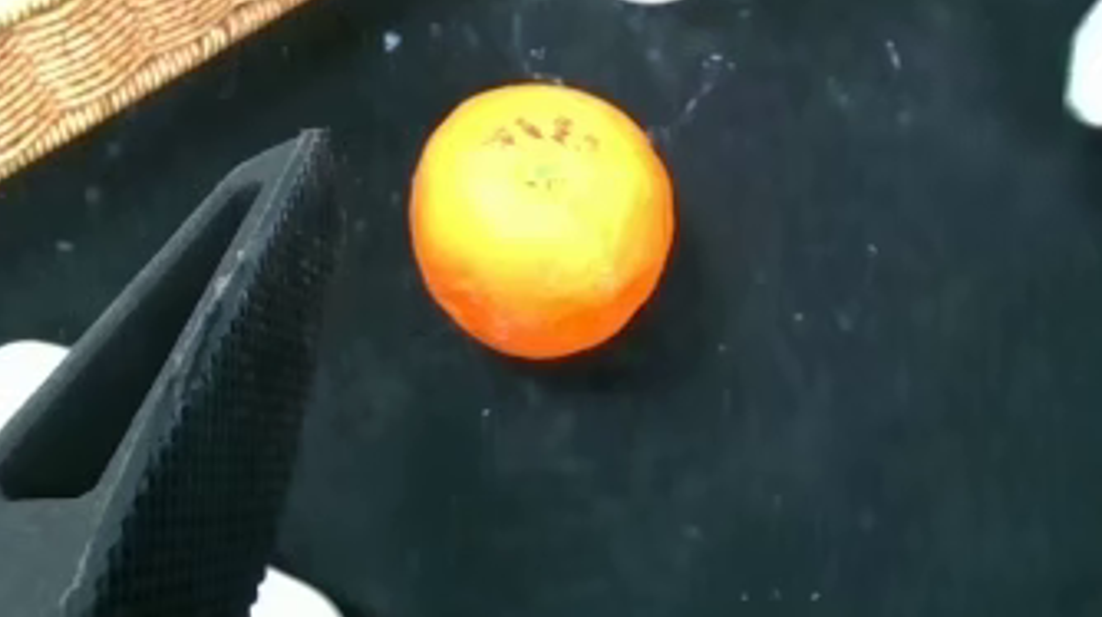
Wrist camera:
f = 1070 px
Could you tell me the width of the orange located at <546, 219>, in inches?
about 2.7 inches
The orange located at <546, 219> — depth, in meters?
about 0.266 meters
